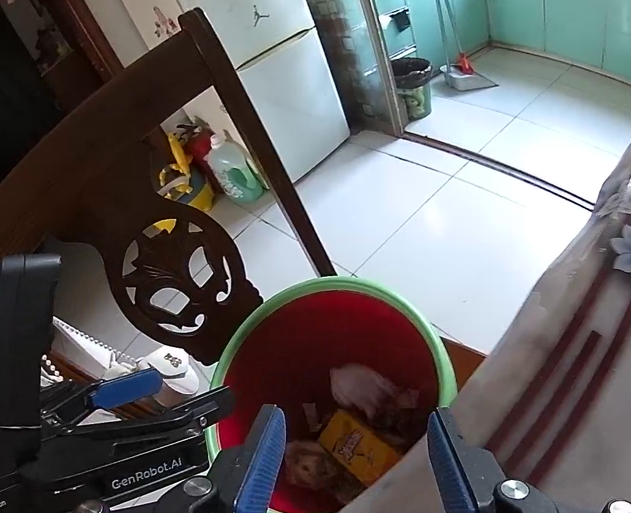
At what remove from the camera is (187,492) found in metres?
0.07

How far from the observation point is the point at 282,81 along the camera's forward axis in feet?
4.66

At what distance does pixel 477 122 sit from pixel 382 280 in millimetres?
1000

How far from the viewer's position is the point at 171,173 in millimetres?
1792

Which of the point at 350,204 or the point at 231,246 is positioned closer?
the point at 231,246

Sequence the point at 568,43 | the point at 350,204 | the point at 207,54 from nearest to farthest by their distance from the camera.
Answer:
the point at 207,54 < the point at 350,204 < the point at 568,43

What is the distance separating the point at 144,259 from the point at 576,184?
146.1 cm

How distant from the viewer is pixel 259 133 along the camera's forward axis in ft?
1.46

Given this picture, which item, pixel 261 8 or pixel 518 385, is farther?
pixel 261 8

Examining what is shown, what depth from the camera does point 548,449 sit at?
16.3cm

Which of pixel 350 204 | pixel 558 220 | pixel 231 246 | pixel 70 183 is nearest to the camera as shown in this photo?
pixel 70 183

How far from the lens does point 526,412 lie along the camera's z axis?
182mm

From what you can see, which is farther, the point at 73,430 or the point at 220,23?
the point at 220,23

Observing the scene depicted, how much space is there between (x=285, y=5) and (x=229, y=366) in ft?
4.62

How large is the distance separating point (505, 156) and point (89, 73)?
6.756 feet

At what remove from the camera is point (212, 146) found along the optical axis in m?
1.61

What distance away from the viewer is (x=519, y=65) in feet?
6.35

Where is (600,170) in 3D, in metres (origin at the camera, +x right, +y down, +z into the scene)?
(1.141, -0.410, 1.202)

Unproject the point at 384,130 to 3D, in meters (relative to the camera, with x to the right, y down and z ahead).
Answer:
(0.320, -0.624, 1.762)

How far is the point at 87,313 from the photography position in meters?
1.63

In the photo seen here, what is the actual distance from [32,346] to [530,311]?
0.29 metres

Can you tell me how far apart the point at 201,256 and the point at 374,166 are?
3.952ft

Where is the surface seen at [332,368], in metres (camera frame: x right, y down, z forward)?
(0.021, 0.144, 0.475)
